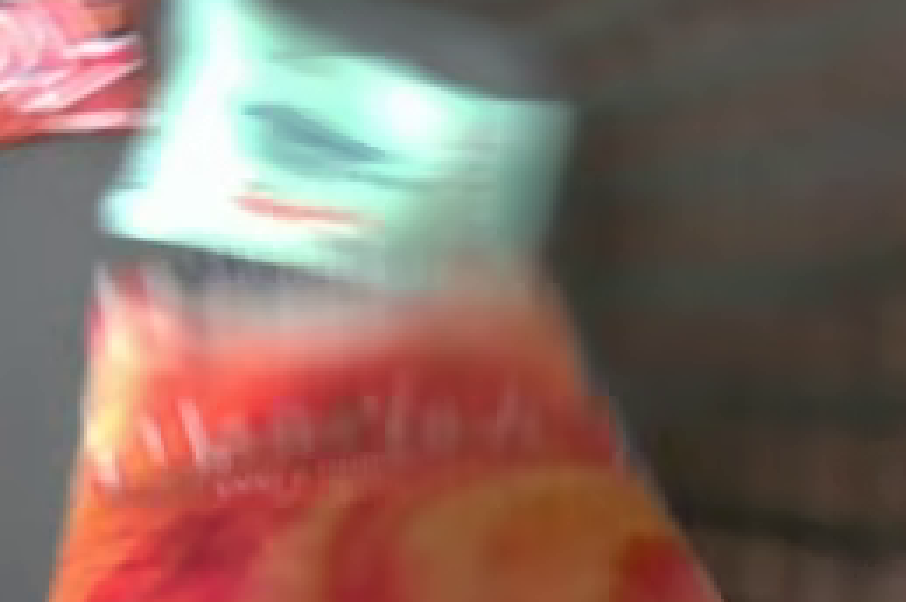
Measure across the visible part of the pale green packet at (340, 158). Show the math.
Physical size: about 13.6 cm
Edge pixels: (157, 98), (543, 225)
Size in the image = sqrt((543 - 157)^2 + (225 - 98)^2) = 406 px
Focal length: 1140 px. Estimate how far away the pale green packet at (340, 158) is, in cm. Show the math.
Distance from the camera = focal length * physical size / size in the image = 1140 * 13.6 / 406 = 38.2 cm
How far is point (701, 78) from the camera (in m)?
0.354
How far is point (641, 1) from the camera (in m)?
0.341
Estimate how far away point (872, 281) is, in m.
0.307
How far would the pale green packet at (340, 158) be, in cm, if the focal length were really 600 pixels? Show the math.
Distance from the camera = focal length * physical size / size in the image = 600 * 13.6 / 406 = 20.1 cm
